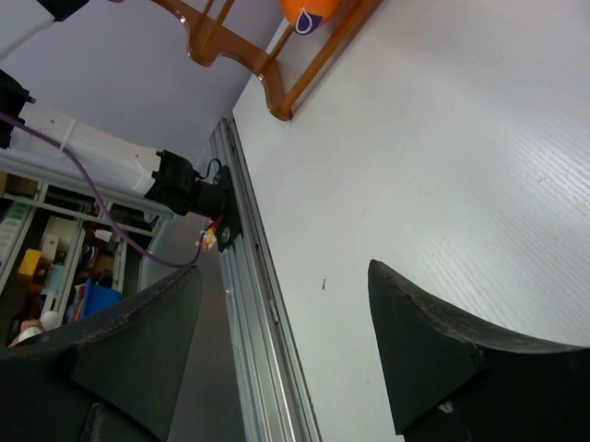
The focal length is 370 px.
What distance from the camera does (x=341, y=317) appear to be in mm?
365

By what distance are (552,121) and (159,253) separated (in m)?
0.954

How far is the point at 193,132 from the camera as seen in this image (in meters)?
0.895

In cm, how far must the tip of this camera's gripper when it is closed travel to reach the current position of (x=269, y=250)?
38.4

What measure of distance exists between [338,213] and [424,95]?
15.0 cm

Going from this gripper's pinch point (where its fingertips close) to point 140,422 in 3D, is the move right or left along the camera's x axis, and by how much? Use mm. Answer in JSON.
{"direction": "left", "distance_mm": 34}

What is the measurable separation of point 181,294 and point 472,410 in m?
0.091

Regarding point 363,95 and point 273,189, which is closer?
point 363,95

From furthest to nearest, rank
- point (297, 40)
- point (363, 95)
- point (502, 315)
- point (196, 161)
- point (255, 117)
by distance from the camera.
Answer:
point (196, 161)
point (255, 117)
point (297, 40)
point (363, 95)
point (502, 315)

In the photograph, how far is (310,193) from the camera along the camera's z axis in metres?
0.474

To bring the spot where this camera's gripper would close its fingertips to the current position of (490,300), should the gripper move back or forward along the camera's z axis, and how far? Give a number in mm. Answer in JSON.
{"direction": "forward", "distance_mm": 101}

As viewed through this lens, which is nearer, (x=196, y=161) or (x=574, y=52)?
(x=574, y=52)

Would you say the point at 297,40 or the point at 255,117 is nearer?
the point at 297,40

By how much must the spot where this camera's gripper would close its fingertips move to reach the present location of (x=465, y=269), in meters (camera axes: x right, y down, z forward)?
(0.132, 0.015, 0.123)

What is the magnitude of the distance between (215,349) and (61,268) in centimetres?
213.3

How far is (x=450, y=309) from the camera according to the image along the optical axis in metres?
0.092

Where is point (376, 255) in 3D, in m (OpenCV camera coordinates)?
(0.076, 0.031, 0.349)

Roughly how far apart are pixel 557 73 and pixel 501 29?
0.075 metres

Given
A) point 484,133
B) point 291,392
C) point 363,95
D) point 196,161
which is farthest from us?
point 196,161

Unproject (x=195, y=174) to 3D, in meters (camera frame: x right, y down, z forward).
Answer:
(-0.180, -0.088, 0.650)

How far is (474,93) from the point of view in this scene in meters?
0.309

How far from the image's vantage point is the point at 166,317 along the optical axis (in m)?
0.108

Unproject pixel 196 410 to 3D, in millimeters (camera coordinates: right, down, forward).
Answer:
(-156, 292, 564)

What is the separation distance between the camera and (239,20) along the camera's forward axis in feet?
2.465

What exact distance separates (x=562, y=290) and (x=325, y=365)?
221 millimetres

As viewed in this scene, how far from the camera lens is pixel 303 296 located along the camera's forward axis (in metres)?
0.425

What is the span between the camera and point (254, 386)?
1.493 ft
